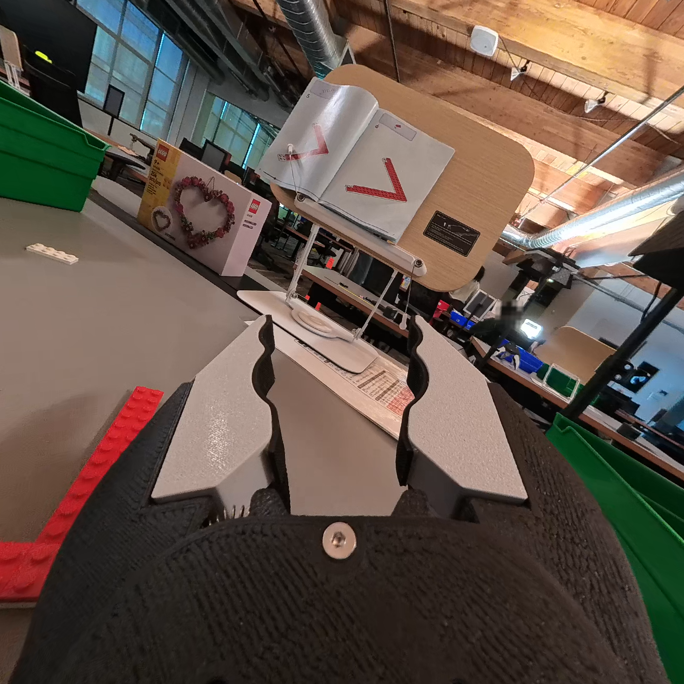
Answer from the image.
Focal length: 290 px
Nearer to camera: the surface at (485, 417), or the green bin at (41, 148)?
the surface at (485, 417)
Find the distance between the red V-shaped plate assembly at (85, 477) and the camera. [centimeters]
around 12.6 cm
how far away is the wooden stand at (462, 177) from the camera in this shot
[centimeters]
around 40.0 cm
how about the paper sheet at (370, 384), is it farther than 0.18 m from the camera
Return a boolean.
true
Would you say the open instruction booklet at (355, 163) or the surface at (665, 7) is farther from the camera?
the surface at (665, 7)
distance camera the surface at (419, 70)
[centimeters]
around 379.6 cm
